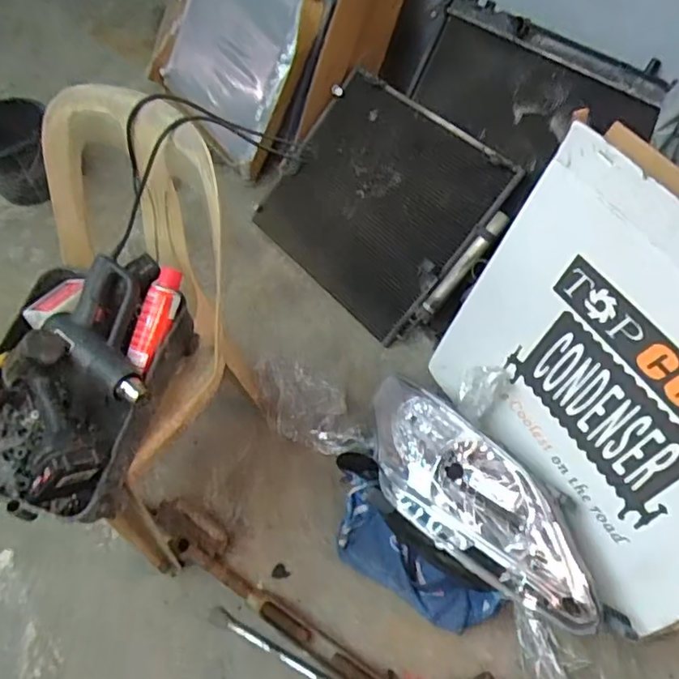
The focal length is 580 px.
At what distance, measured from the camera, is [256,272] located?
5.059 feet

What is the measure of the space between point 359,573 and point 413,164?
0.944 meters

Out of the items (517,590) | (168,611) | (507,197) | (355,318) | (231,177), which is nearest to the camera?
(517,590)

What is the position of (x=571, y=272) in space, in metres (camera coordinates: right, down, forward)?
(0.404, -0.116, 1.008)

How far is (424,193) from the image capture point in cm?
141.6

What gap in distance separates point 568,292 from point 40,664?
119.7 cm

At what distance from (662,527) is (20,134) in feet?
5.691

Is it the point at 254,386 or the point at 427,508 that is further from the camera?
the point at 254,386

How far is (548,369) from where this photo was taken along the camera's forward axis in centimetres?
109.2

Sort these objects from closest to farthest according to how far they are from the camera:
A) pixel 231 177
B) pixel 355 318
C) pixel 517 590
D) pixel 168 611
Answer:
pixel 517 590 → pixel 168 611 → pixel 355 318 → pixel 231 177

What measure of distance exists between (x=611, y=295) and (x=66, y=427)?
87.4 centimetres

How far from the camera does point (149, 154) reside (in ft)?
2.831

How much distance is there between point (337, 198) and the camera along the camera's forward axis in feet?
4.997

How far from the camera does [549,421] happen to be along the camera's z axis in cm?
110.9

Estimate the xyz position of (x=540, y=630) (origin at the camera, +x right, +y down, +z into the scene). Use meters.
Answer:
(0.368, 0.534, 1.061)

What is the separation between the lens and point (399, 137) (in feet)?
4.682

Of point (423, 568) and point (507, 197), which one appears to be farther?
point (507, 197)

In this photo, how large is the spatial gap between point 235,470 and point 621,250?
0.878 m

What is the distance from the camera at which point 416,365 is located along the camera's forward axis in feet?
4.641

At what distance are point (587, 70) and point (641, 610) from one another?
1.080 meters

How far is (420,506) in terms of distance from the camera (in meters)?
1.057

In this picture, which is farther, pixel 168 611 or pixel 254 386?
pixel 254 386

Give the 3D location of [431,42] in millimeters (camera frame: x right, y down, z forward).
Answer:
(224, -723, 1409)
